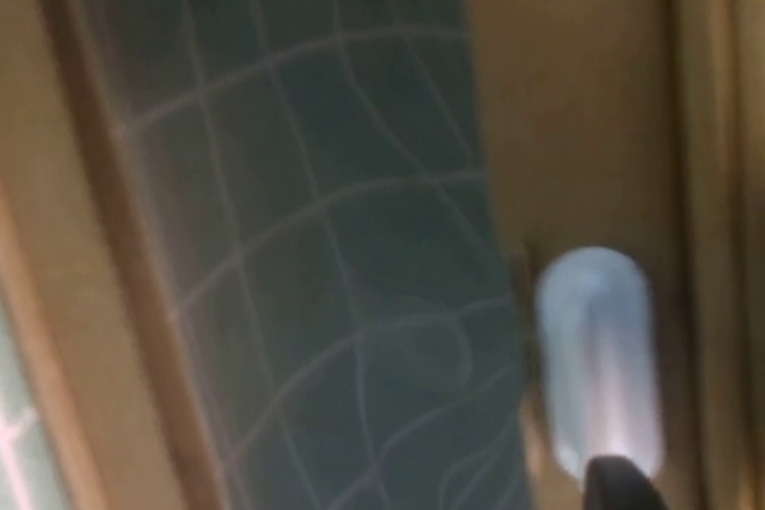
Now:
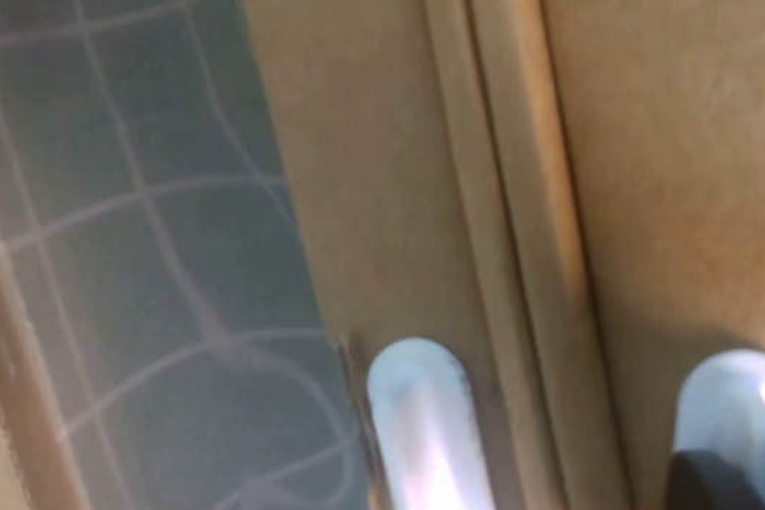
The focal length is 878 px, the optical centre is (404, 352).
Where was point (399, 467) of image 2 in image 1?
[567, 373]
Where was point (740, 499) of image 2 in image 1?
on the gripper
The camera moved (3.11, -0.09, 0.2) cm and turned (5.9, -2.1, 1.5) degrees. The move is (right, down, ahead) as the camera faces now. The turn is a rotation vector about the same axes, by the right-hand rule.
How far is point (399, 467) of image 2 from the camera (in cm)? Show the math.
Match in image 1: (567, 373)
Lens distortion: small
With the camera's turn undone = (567, 373) rotated by (-5.9, 2.1, -1.5) degrees = (604, 460)
Shift in x = 604 - 399 = 205 px
Pixels from centre = 604 - 404 = 200 px
Depth = (focal length × move right - pixels from centre × move ahead) / shift = (878 × 3.11 - 200 × 0.2) / 205 = (2730.58 - 40) / 205 = 2690.58 / 205 = 13.1 cm
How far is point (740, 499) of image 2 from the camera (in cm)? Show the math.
Match in image 1: it moves with the camera, so can't triangulate
Estimated depth ≈ 9.7 cm
